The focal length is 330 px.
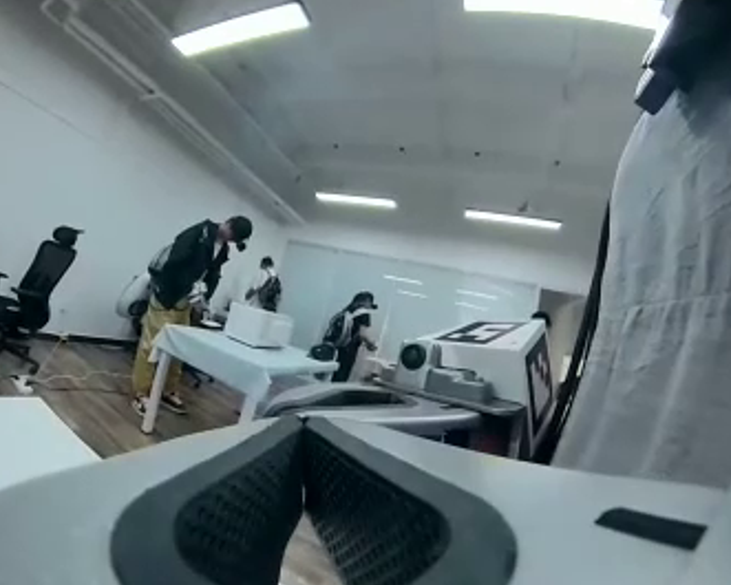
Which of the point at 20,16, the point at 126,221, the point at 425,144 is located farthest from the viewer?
the point at 425,144

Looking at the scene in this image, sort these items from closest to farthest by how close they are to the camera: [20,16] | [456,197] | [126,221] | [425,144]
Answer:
[20,16], [126,221], [425,144], [456,197]

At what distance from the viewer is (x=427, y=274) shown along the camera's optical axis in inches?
196.18

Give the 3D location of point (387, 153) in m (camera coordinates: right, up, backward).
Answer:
(0.362, 1.976, -4.561)

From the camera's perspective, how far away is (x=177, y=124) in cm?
310.6

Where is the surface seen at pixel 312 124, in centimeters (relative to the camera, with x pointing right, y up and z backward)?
(-67.4, 232.0, -420.7)

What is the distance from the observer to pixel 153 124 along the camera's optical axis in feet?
9.845

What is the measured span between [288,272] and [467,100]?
3.852 m

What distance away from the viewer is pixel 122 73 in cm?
219.5

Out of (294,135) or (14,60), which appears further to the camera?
(294,135)

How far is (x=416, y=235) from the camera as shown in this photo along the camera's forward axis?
5.211 meters

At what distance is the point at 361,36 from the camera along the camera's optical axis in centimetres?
261.1

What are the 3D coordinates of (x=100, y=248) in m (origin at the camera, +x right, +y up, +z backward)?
(-2.739, 0.412, -2.770)

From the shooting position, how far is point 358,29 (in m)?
2.541

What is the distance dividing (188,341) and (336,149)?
153.43 inches

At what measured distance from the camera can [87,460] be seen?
36.7 cm

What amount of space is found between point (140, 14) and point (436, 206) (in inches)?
192.97

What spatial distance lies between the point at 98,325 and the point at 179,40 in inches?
117.84

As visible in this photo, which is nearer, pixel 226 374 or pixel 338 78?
pixel 226 374

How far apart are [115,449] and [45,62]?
3318 millimetres

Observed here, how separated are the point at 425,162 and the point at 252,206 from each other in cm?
274.5

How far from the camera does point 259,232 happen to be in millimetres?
5297

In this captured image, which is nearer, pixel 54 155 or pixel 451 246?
pixel 54 155
